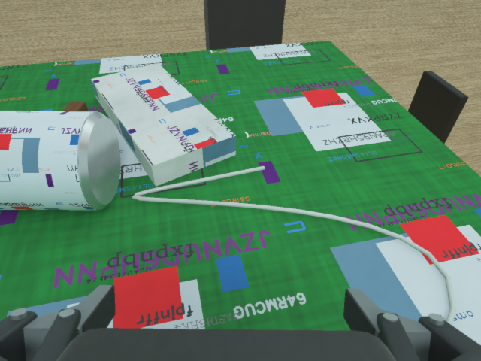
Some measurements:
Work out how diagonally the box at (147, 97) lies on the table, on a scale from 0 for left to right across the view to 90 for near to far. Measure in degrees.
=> 57°
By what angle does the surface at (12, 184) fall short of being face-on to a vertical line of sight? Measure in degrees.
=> 76°
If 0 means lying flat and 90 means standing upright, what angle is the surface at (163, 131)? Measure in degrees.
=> 0°
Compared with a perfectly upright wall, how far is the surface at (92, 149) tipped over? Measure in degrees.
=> 0°
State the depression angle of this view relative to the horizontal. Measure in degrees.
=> 43°
